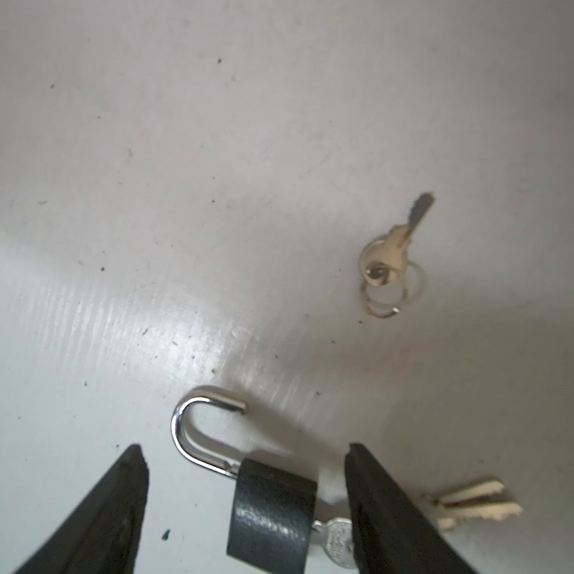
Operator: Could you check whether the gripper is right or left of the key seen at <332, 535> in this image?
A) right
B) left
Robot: B) left
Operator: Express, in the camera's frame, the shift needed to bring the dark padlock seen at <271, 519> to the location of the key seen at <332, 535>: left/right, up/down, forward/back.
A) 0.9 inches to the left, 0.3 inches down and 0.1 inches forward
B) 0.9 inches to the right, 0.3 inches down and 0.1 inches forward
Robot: B) 0.9 inches to the right, 0.3 inches down and 0.1 inches forward
